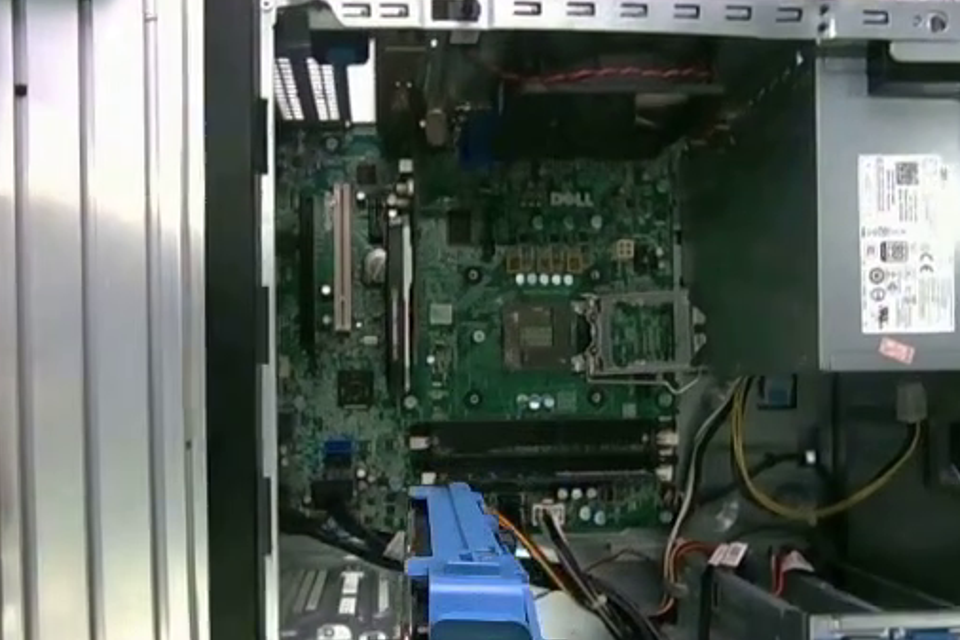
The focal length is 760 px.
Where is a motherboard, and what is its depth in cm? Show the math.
Position in the image: (484, 321)
Edge pixels: (485, 164), (485, 492)
Apparent size = 492 - 164 = 328 px
Real size ≈ 19.8 cm
Depth = focal length * real size / apparent size = 760 * 19.8 / 328 = 45.9 cm
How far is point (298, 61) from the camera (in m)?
0.358
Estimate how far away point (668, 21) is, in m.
0.305
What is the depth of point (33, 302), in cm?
46.4
